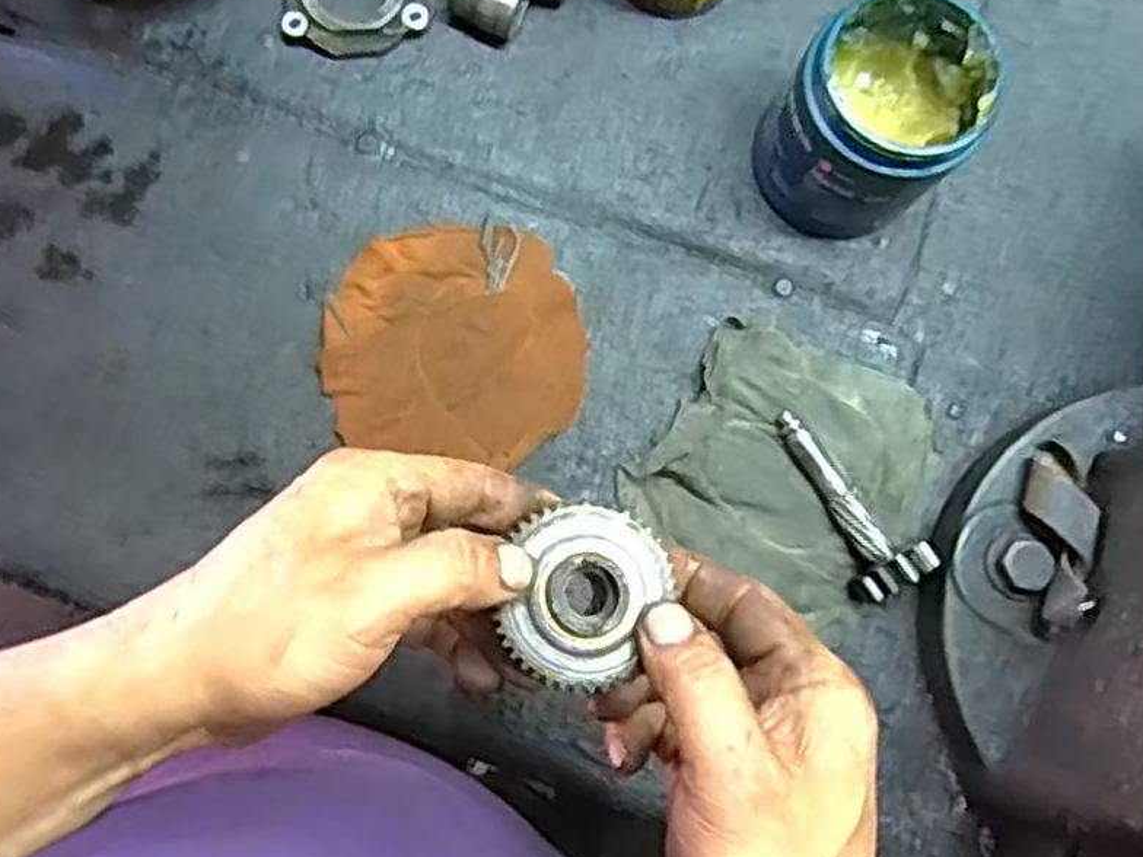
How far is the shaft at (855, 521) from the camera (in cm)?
50.6
